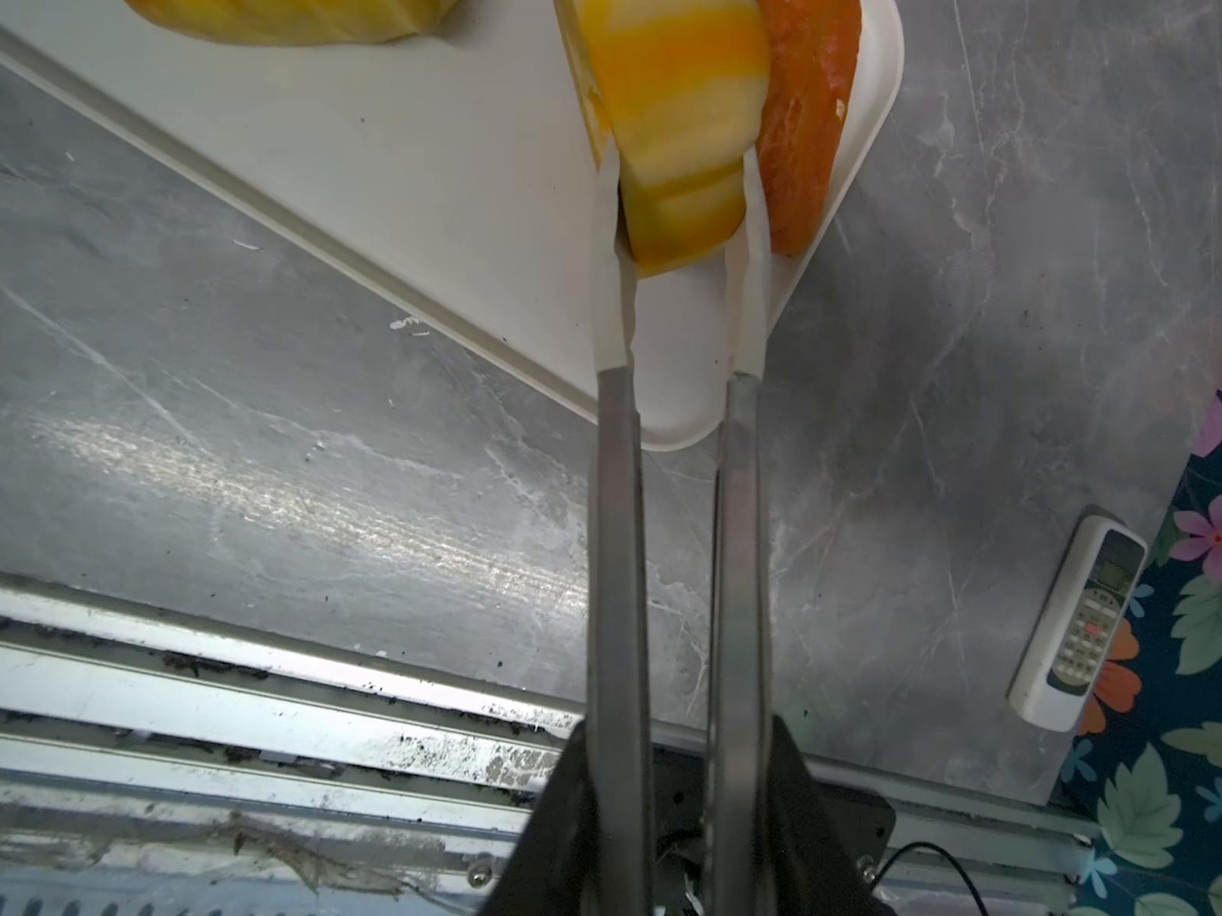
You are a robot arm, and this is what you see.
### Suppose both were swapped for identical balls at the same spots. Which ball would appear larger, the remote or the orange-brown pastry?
the orange-brown pastry

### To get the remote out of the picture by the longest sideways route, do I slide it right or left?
left

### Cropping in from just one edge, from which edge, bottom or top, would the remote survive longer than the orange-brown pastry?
top

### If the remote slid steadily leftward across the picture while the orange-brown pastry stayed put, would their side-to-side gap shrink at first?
yes

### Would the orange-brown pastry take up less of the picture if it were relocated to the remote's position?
yes

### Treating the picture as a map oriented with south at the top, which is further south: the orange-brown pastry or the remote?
the orange-brown pastry

